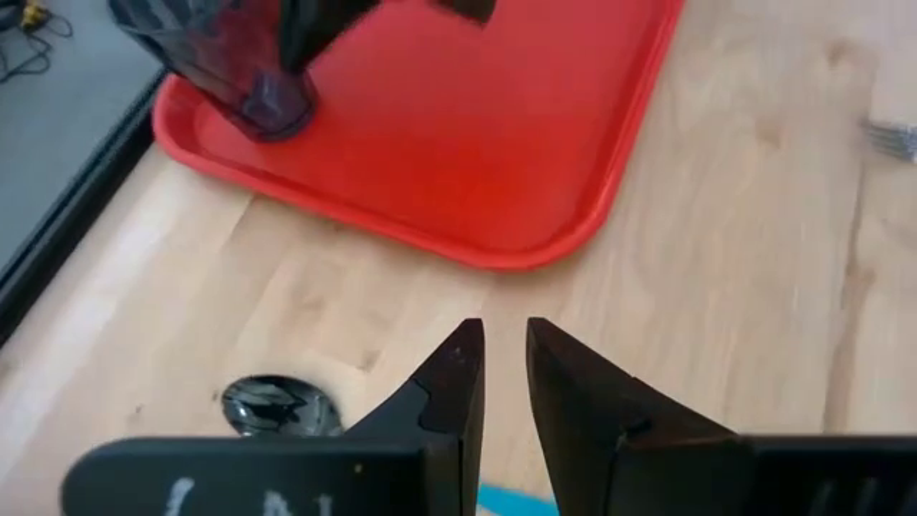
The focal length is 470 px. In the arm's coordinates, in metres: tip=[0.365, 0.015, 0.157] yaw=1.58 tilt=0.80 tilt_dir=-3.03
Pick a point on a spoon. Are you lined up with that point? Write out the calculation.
Spoon: at (271, 409)
Spot straight below the gripper: (511, 422)
Offset right in the image ≈ -0.130 m
Offset up in the image ≈ 0.005 m
Image right, in the arm's axes = (cos(yaw), sin(yaw)) = (cos(1.58), sin(1.58)) = (-0.009, 1.000)
Image up, in the arm's axes = (-sin(yaw), cos(yaw)) = (-1.000, -0.009)
Move = offset right × image right + offset up × image up = -0.130 × (-0.009, 1.000) + 0.005 × (-1.000, -0.009) = (-0.004, -0.130) m
Goal = tip + move = (0.365, 0.015) + (-0.004, -0.130) = (0.361, -0.115) m
Length of the move = √((-0.004)² + (-0.130)²) = 0.130 m
Lined up (within 0.02 m)? 0.130 ≥ 0.02, so no
